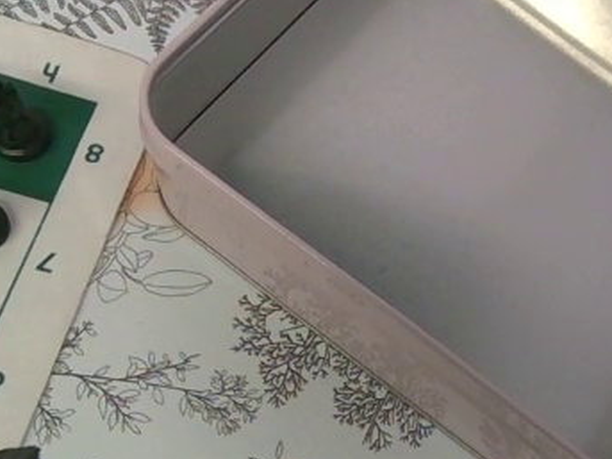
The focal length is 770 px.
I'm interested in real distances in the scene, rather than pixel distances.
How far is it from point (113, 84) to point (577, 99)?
16.5cm

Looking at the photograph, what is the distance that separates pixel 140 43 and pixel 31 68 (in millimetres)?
35

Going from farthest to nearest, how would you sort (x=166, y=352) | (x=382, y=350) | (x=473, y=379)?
1. (x=166, y=352)
2. (x=382, y=350)
3. (x=473, y=379)

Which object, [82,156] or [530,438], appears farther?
[82,156]

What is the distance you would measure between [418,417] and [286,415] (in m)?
0.040

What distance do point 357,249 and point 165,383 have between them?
7.2cm

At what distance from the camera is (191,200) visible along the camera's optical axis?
22.3 centimetres

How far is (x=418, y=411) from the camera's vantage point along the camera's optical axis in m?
0.234

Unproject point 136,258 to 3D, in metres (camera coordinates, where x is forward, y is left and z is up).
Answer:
(0.244, 0.051, -0.009)

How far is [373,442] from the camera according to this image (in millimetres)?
230

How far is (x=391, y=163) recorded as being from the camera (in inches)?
10.28

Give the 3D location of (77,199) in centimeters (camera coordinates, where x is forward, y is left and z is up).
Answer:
(24.8, 6.9, 0.9)

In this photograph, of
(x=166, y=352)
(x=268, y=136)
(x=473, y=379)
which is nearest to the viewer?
(x=473, y=379)

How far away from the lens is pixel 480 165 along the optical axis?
264mm

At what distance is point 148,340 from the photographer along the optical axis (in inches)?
9.30

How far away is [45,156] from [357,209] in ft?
0.327

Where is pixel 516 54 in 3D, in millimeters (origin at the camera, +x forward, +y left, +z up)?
(280, -80, 66)

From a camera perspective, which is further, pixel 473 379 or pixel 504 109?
pixel 504 109

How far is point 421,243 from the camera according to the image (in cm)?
25.2

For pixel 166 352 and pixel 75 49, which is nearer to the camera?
pixel 166 352

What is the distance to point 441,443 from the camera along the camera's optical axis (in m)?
0.231

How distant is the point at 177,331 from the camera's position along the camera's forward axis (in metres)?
0.238

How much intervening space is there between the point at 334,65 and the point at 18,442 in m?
0.155
